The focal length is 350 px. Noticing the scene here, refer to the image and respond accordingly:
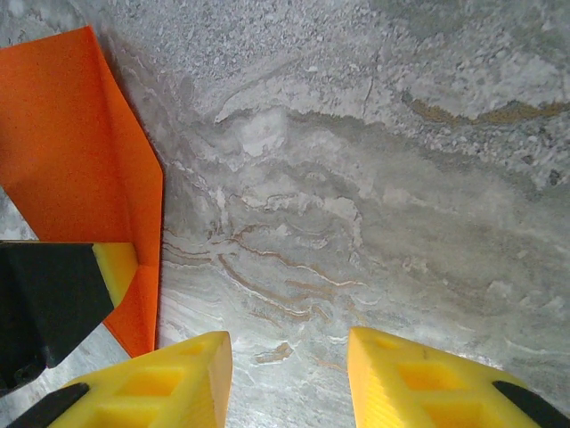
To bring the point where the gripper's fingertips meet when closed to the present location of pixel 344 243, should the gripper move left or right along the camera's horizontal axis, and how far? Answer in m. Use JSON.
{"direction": "right", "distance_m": 0.019}

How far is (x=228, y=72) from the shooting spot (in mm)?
139

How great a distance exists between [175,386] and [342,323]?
68 mm

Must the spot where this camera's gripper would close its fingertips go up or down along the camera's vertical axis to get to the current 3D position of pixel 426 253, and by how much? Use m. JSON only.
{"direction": "up", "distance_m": 0.024}

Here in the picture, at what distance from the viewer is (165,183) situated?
0.179 meters

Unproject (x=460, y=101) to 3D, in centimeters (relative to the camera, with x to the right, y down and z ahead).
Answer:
(4.5, -2.9, 9.0)

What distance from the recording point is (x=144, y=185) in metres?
0.190

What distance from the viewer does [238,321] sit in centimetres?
16.1

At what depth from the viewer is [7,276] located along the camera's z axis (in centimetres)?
14.9

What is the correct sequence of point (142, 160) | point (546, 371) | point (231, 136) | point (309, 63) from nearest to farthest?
1. point (546, 371)
2. point (309, 63)
3. point (231, 136)
4. point (142, 160)

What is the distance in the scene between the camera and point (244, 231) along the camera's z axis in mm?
148

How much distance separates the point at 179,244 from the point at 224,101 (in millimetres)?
79

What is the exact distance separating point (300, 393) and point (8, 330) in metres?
0.129

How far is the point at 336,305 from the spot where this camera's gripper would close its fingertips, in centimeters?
3.6

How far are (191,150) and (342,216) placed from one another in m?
0.083

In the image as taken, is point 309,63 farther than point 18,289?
No

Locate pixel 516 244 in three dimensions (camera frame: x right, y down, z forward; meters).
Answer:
(0.058, 0.008, 0.087)

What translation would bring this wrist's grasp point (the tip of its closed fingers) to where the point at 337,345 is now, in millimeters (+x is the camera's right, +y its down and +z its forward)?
(18, 13, 34)

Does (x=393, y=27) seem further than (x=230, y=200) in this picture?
No

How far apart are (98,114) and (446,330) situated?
20.3 cm

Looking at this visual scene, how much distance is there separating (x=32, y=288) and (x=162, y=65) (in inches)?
4.61

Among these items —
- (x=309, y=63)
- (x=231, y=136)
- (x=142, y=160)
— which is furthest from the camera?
(x=142, y=160)

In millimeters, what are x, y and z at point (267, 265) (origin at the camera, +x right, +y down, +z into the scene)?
(-8, 21, 143)

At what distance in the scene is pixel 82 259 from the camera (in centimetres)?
16.8

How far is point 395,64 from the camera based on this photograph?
9.8 centimetres

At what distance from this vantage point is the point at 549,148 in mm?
80

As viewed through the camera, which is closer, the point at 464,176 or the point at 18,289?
the point at 464,176
